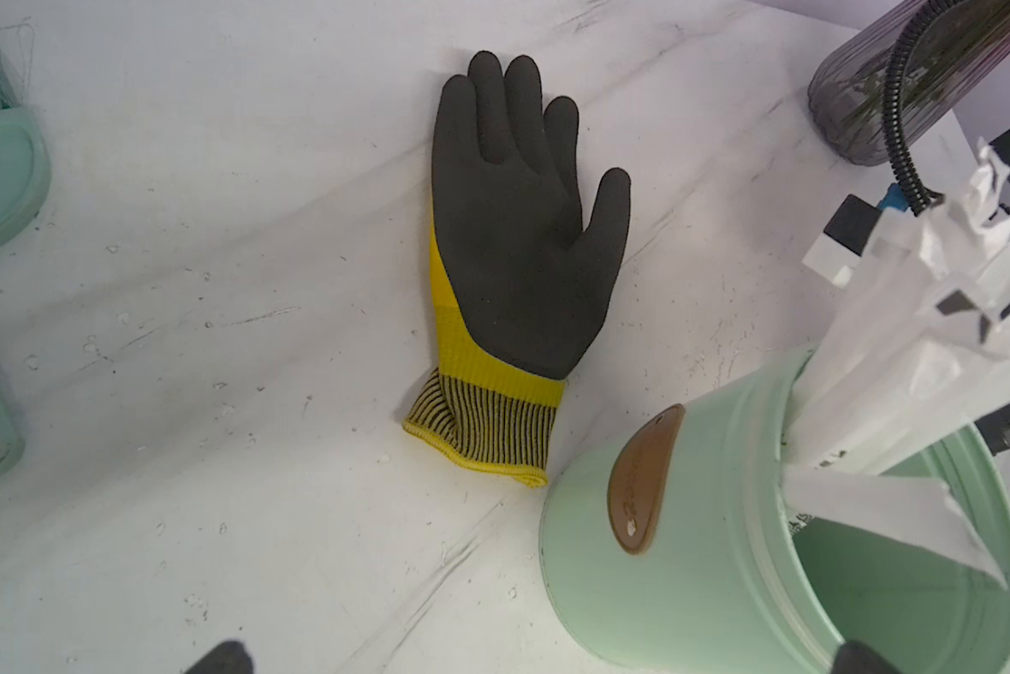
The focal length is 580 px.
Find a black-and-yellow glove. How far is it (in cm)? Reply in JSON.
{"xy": [524, 271], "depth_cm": 31.3}
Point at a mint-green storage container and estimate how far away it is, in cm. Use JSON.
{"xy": [741, 599], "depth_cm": 16.9}
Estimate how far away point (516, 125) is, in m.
0.346
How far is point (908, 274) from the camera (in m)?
0.116
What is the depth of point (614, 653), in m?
0.261
